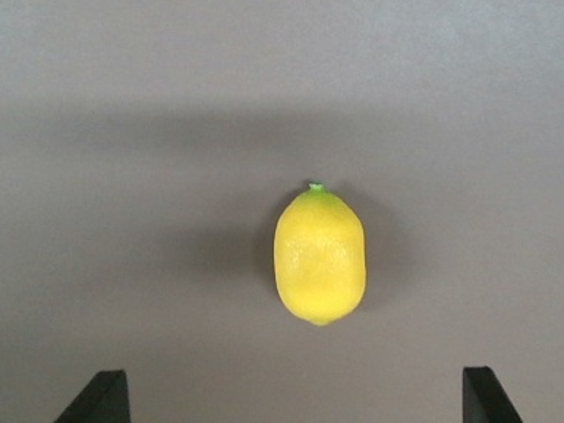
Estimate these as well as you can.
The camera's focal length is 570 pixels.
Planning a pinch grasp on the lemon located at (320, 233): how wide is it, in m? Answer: Around 0.056 m
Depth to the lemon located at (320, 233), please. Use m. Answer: Around 0.345 m
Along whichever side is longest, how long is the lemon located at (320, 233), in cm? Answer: Around 9.1 cm
